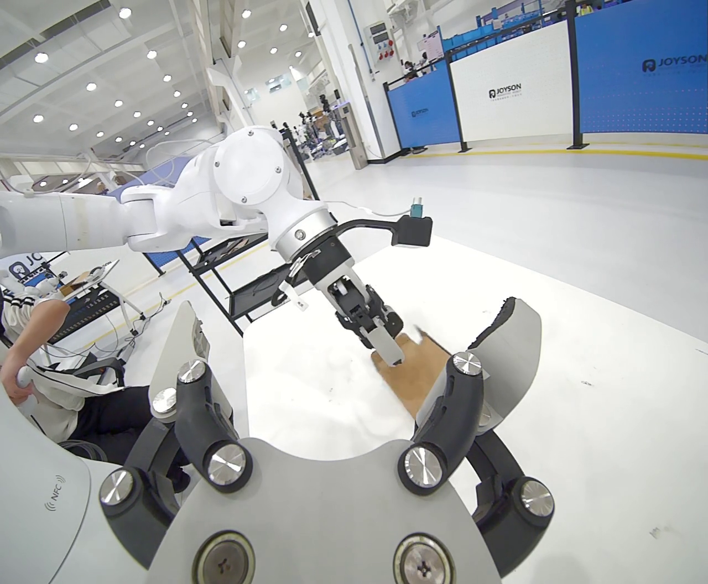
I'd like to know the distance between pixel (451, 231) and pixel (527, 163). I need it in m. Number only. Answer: 1.3
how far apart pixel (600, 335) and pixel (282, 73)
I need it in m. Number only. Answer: 6.4
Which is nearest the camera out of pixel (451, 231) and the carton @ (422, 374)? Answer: carton @ (422, 374)
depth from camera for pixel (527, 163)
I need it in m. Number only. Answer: 2.5
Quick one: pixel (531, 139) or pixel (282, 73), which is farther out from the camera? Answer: pixel (282, 73)
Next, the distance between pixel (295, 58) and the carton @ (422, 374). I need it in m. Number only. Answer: 6.5
